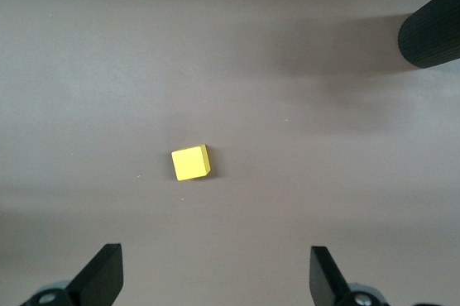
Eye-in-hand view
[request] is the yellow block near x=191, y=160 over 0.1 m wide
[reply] Nope.
